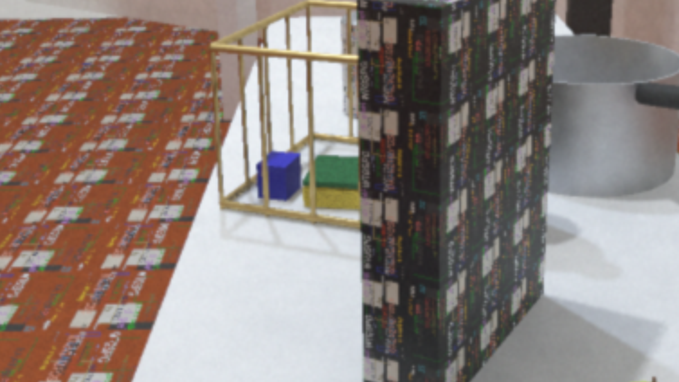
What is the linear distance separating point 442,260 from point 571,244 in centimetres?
30.5

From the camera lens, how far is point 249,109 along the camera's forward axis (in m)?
1.259

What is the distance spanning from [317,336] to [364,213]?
6.27 inches

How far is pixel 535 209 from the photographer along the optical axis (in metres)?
0.743

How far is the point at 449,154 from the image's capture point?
58.7 centimetres

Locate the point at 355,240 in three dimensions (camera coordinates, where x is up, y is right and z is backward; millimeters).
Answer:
(-43, 15, -894)

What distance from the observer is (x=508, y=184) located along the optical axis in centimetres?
68.4

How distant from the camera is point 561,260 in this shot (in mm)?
848

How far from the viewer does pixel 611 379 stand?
68.3 cm

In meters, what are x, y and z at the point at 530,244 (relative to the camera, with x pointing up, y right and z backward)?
(-0.039, 0.142, -0.745)

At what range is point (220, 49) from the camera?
899 mm

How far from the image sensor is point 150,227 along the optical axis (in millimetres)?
2795

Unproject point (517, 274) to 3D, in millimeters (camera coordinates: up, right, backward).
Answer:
(-60, 130, -732)

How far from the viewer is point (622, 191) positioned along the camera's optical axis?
971 millimetres
